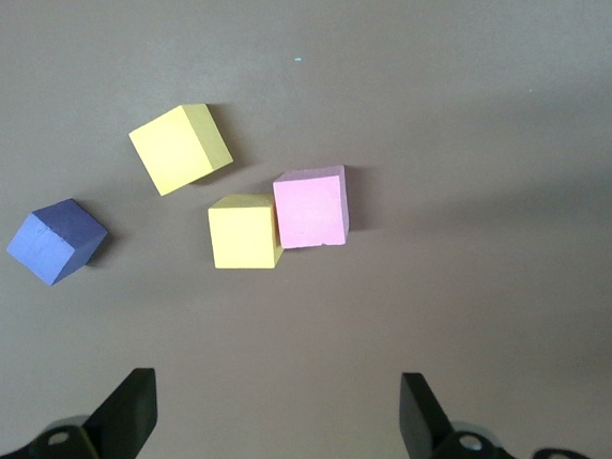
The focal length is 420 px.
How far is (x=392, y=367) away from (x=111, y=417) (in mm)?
410

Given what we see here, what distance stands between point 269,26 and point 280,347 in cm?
34.6

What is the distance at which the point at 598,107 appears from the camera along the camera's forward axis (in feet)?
1.218

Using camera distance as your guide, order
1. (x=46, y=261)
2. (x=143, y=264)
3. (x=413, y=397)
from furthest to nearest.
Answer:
(x=143, y=264) → (x=46, y=261) → (x=413, y=397)

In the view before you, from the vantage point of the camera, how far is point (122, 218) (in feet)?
1.543

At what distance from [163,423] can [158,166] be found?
369mm

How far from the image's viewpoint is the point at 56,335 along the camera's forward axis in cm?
53.4

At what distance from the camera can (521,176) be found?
1.304ft

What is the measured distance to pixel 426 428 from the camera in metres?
0.115

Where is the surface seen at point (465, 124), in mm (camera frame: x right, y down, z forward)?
(151, -99, 391)

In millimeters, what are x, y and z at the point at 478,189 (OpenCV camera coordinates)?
(170, -39, 407)

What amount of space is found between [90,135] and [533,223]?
1.538 ft

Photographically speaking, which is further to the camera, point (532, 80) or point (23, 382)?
point (23, 382)

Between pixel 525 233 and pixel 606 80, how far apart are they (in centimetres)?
15.0

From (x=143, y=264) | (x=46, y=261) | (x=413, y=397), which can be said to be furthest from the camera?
(x=143, y=264)

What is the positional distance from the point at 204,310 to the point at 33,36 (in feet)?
1.116

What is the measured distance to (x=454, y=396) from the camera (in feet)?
1.574

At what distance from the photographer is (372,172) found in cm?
41.6

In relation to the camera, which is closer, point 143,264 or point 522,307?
point 522,307

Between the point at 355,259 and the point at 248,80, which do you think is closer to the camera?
the point at 248,80

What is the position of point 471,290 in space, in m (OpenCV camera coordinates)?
(0.175, 0.065, 0.438)

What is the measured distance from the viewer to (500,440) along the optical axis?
0.489 m

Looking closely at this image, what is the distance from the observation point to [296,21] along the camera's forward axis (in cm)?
38.5
